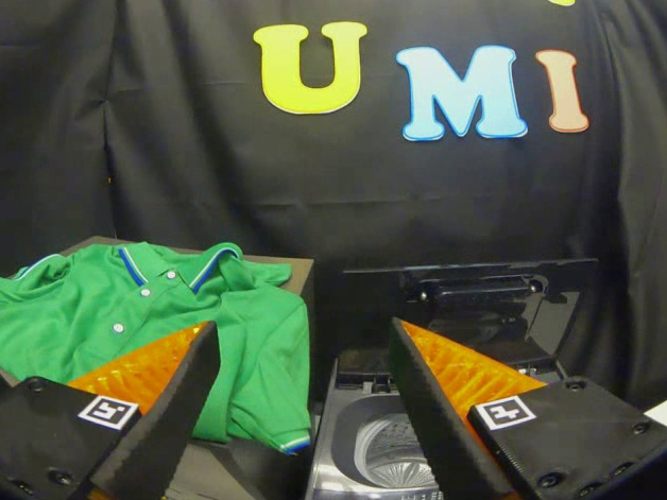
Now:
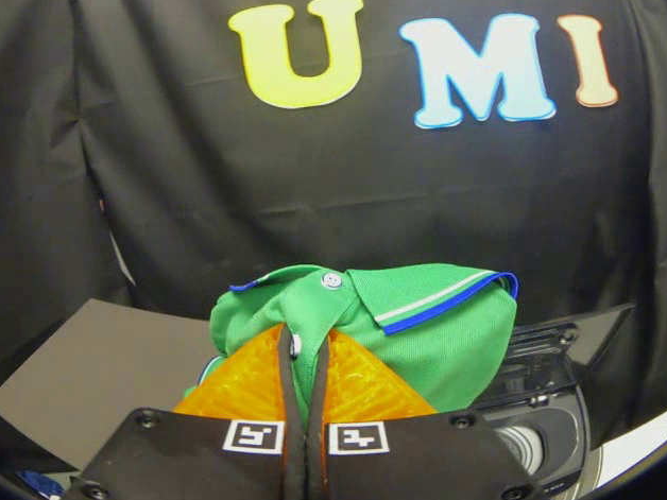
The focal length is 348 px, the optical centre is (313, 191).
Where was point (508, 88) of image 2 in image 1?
[485, 109]
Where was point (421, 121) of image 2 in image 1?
[408, 134]
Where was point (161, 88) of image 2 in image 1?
[186, 84]
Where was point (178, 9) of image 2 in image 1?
[211, 18]
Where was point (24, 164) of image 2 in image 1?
[50, 128]
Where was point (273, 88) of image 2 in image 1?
[283, 95]
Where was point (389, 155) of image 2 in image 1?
[377, 161]
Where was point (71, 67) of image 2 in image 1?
[108, 54]
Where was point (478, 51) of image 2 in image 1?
[462, 77]
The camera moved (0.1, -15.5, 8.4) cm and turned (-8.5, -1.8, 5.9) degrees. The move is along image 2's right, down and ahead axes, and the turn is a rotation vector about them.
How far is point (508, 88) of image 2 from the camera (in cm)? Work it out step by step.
Match in image 1: (485, 109)
Lens distortion: too large to triangulate
Estimated depth ≈ 71.8 cm
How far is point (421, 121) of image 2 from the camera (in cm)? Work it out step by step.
Match in image 1: (408, 134)
Lens distortion: too large to triangulate
Estimated depth ≈ 79.9 cm
